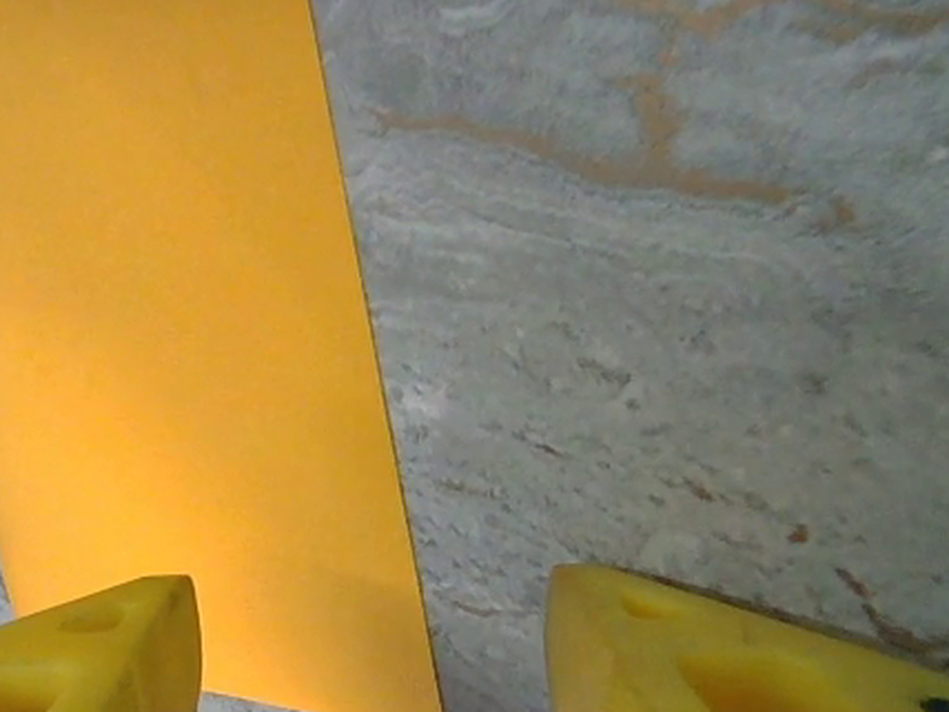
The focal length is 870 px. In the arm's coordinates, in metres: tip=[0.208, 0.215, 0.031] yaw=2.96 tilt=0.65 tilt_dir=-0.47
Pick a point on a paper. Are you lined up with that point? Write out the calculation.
Paper: at (96, 196)
Going straight down, the gripper lands at: (453, 542)
Offset right in the image ≈ -0.056 m
Offset up in the image ≈ 0.040 m
Image right, in the arm's axes = (cos(yaw), sin(yaw)) = (cos(2.96), sin(2.96)) = (-0.984, 0.181)
Image up, in the arm's axes = (-sin(yaw), cos(yaw)) = (-0.181, -0.984)
Move = offset right × image right + offset up × image up = -0.056 × (-0.984, 0.181) + 0.040 × (-0.181, -0.984) = (0.048, -0.049) m
Target = tip + move = (0.208, 0.215) + (0.048, -0.049) = (0.256, 0.166) m
Distance to move = √(0.048² + (-0.049)²) = 0.069 m
Lined up (within 0.02 m)? 0.069 ≥ 0.02, so no
